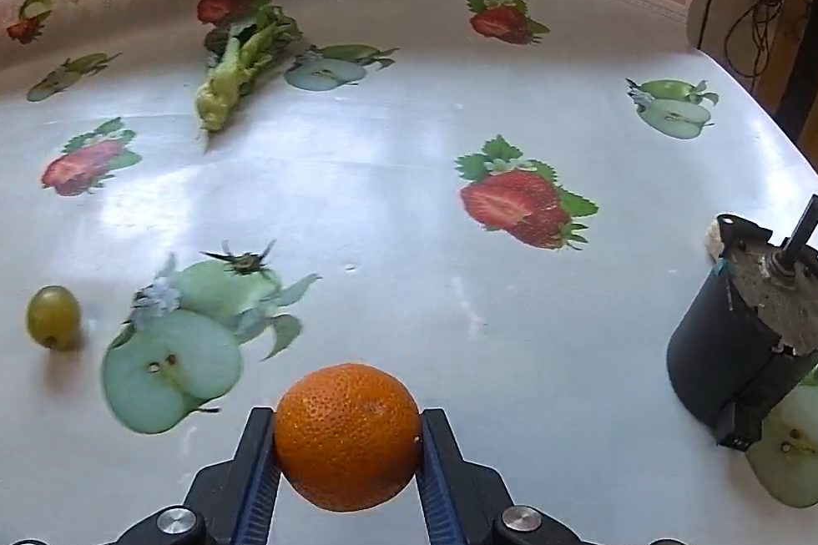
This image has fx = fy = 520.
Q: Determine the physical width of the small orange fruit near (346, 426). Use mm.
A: Just about 32 mm.
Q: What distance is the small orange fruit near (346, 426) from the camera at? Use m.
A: Close to 0.107 m.
